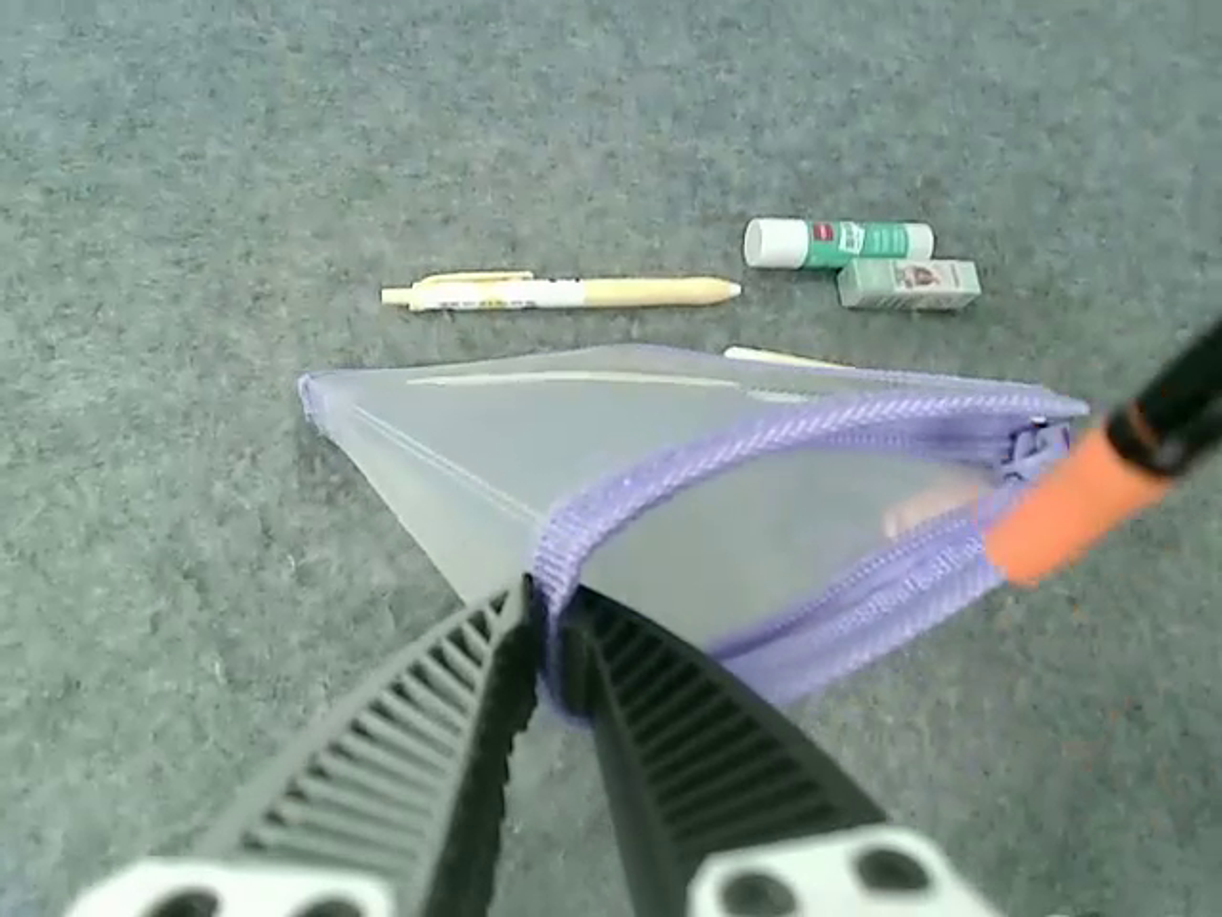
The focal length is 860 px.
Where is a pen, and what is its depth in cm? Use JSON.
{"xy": [499, 287], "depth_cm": 33.2}
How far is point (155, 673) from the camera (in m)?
0.269
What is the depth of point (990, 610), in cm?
33.4
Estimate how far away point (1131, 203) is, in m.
0.430
